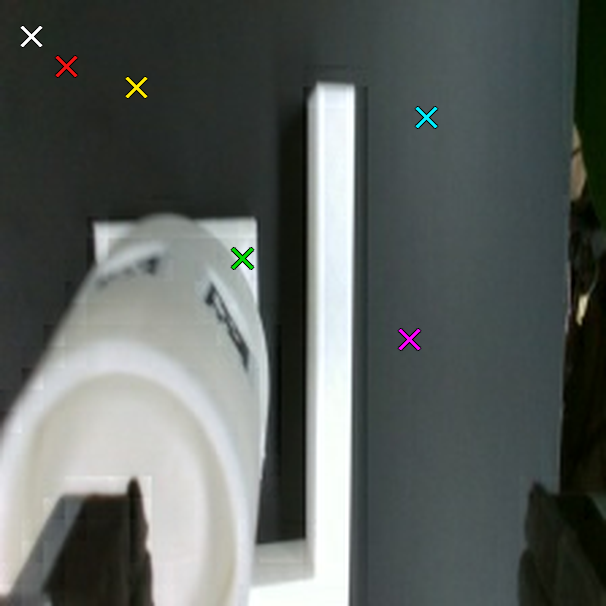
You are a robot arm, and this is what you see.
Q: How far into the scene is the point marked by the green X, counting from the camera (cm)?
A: 23.3
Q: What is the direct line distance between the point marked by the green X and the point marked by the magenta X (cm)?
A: 11.2
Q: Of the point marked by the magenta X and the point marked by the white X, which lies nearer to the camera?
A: point marked by the white X
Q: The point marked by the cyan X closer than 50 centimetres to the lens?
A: Yes.
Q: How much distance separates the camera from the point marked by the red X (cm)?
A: 22.7
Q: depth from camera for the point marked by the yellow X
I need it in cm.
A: 23.4
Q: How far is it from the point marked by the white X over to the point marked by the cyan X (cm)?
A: 22.2
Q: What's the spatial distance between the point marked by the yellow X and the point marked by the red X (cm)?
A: 3.6
